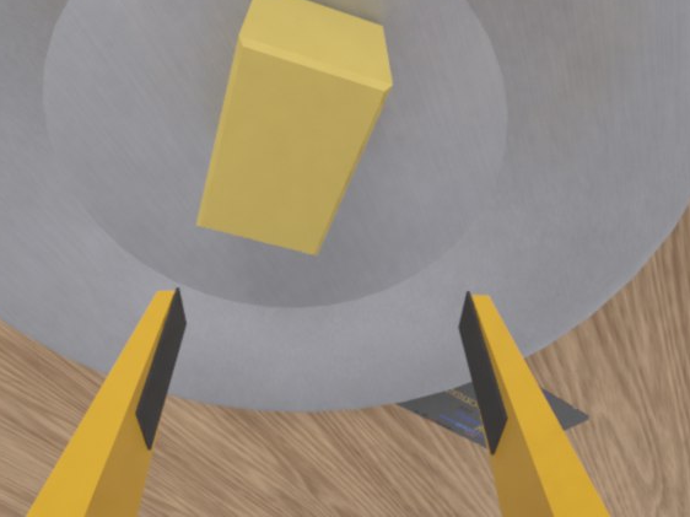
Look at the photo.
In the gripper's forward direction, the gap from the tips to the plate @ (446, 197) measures 5 centimetres.
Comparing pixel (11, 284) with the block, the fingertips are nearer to the block.
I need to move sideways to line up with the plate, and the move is 4 centimetres right.
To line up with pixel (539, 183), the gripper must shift right.
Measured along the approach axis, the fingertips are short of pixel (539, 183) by 5 centimetres.
